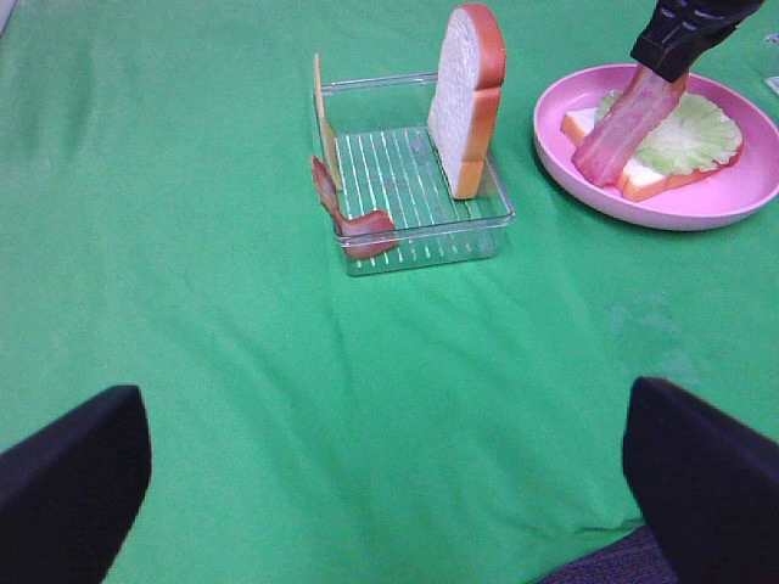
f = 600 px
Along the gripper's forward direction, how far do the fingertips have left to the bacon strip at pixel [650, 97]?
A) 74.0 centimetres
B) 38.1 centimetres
B)
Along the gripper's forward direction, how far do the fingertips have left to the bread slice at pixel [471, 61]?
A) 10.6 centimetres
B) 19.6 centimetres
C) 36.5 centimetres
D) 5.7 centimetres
C)
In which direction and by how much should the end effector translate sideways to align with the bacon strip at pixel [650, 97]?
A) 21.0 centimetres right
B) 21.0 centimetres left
A)
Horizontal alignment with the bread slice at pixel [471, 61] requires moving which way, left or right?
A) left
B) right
B)
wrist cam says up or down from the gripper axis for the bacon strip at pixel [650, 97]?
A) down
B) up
B)
